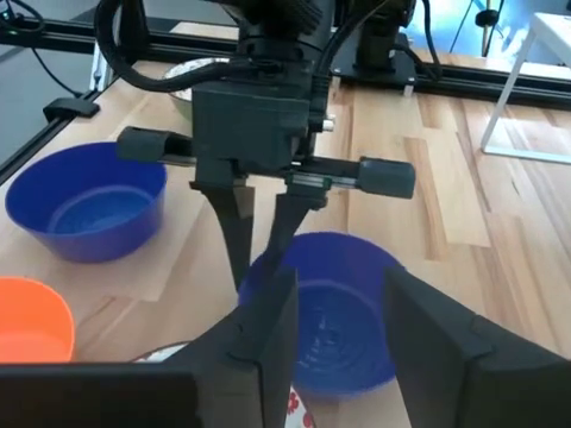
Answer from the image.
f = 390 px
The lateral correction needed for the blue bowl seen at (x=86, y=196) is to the left.
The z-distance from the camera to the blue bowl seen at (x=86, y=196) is 36 centimetres.
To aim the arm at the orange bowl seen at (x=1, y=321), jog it 21 centimetres left and 10 centimetres down.
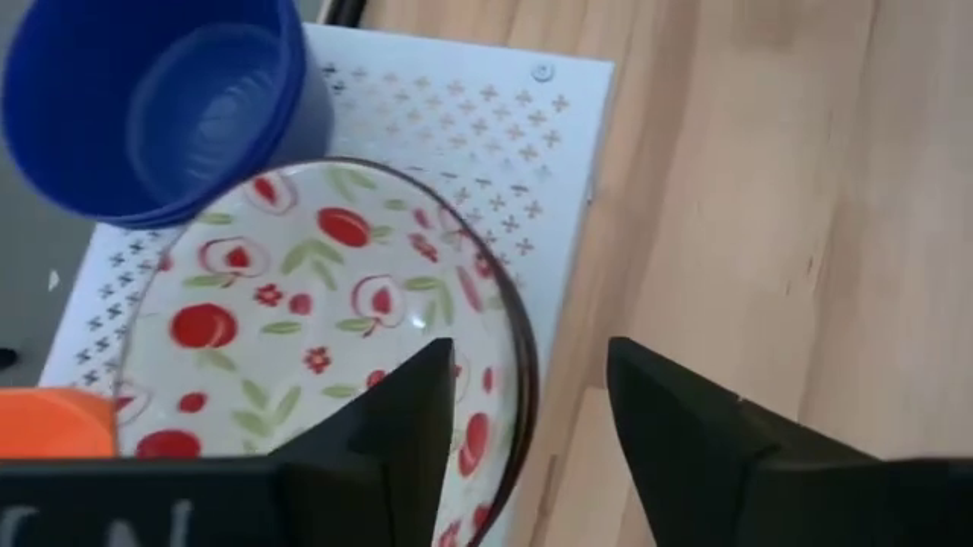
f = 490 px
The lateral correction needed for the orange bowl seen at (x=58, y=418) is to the left.
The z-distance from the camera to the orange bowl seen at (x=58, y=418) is 18 centimetres.
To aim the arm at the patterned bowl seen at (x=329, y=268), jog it 6 centimetres left and 1 centimetre up.
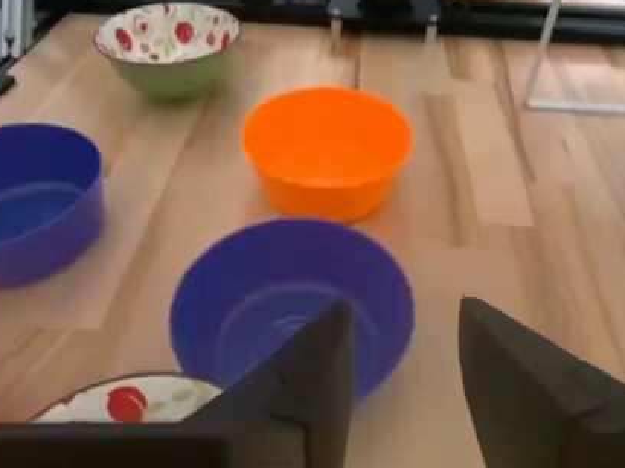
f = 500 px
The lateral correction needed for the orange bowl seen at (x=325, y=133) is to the left.
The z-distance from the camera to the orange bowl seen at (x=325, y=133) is 40 centimetres.
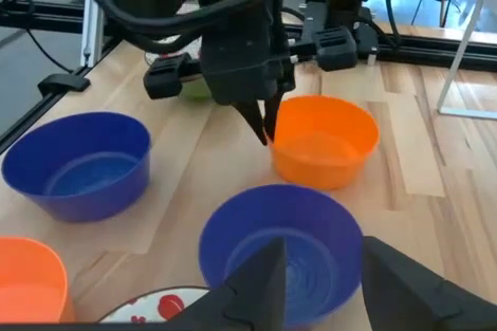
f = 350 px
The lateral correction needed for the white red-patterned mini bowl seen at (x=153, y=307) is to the left.
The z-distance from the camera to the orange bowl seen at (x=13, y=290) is 25 centimetres.
